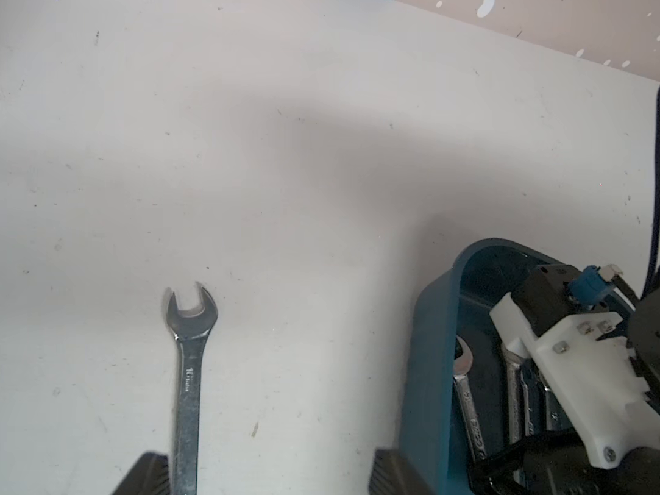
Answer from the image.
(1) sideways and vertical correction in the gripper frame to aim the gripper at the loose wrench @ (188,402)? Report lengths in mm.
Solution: The sideways and vertical offset from the gripper's axis to the loose wrench @ (188,402) is 52 millimeters to the left and 108 millimeters down.
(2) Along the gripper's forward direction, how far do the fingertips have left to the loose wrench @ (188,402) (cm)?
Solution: Measured along the approach axis, the fingertips are short of the loose wrench @ (188,402) by 11.5 centimeters.
